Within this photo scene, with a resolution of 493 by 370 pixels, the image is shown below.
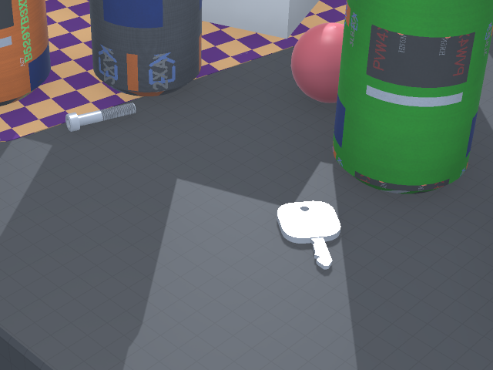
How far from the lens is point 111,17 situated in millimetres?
542

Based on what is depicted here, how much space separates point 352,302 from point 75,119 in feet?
0.60

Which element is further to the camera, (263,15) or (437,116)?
(263,15)

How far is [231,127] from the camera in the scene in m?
0.55

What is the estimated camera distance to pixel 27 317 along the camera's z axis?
0.42 meters

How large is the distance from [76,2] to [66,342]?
30.8cm

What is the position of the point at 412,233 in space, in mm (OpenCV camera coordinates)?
(76, 22, 478)

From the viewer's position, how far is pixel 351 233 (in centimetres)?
47.7

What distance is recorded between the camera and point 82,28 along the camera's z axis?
0.63 m

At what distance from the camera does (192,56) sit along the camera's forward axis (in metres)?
0.57

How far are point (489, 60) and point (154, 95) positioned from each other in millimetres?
201

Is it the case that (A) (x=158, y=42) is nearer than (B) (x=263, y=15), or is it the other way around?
(A) (x=158, y=42)

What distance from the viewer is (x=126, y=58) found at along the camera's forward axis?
55.1 centimetres

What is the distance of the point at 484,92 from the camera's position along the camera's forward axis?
1.929ft

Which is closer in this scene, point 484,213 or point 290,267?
point 290,267

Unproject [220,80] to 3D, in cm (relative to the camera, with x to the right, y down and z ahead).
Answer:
(-1.4, -5.9, 58.8)

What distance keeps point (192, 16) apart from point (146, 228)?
134mm
